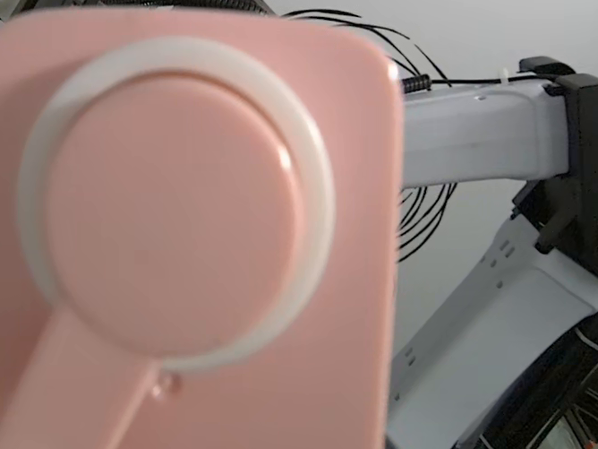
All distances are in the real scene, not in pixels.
So how far is the spot at pixel 559,279 from the spot at pixel 348,430?
39.4 centimetres.

What is the depth value of the spot at pixel 414,383?
49.2 centimetres.

Between the spot at pixel 559,279 and the spot at pixel 235,127, what's closest to the camera?
The spot at pixel 235,127.

